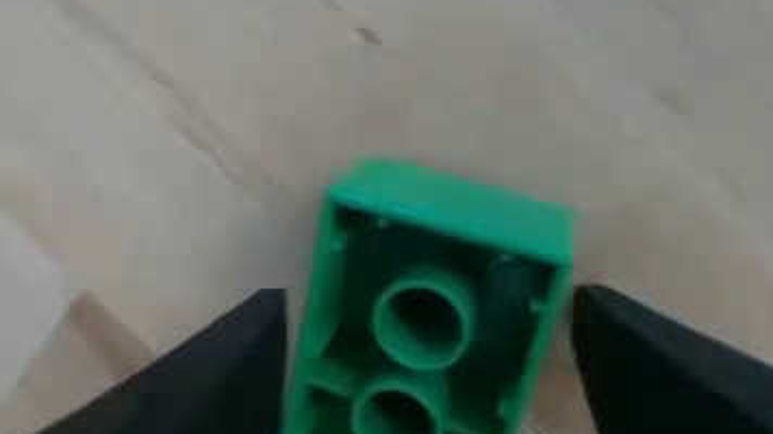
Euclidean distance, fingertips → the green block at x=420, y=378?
Roughly 0.9 inches
